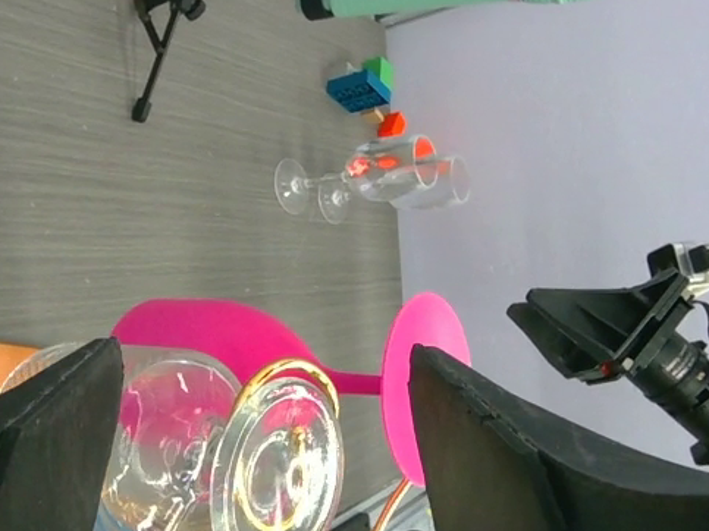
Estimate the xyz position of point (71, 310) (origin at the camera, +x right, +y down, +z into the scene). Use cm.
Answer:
(-23.3, 3.7, 49.8)

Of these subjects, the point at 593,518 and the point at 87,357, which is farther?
the point at 87,357

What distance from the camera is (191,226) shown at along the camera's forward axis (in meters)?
0.62

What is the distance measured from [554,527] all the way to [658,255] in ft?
2.00

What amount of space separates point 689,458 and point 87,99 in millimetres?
830

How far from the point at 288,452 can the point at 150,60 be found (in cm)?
51.4

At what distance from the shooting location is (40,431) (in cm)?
8.5

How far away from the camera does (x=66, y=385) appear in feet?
0.33

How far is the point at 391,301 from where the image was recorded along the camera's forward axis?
38.58 inches

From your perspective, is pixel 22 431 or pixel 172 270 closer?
pixel 22 431

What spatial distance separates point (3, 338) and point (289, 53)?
510 mm

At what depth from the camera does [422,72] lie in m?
1.03

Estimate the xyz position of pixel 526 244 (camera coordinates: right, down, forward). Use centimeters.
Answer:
(24.4, -3.1, 95.5)

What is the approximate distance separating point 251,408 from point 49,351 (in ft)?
1.18

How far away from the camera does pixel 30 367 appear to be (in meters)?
0.44

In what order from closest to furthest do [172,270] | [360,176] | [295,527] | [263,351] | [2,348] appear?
[295,527] < [263,351] < [2,348] < [172,270] < [360,176]

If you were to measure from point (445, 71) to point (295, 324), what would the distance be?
19.44 inches

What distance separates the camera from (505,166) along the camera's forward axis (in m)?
0.97

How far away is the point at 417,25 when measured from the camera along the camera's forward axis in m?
1.03

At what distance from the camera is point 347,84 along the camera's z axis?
85.9cm

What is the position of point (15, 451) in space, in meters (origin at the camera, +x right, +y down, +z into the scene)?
(-0.043, 0.024, 0.076)

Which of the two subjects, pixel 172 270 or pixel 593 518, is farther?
pixel 172 270

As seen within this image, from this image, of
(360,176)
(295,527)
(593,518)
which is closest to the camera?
(593,518)
